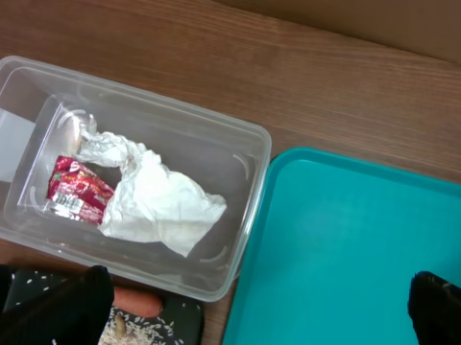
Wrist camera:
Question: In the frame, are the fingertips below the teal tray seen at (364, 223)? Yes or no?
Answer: Yes.

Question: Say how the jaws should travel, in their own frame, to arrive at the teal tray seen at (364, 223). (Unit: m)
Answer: 0.14 m right; 0.17 m down; 0.27 m forward.

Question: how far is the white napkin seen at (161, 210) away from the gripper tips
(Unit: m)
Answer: 0.31 m.

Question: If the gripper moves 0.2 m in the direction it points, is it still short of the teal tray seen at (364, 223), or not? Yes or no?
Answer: Yes.

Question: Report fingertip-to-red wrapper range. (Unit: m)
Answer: 0.36 m.

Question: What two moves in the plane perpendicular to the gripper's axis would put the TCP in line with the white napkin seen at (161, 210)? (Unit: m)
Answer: 0.12 m left; 0.13 m down.

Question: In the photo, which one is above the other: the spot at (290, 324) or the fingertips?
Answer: The fingertips.

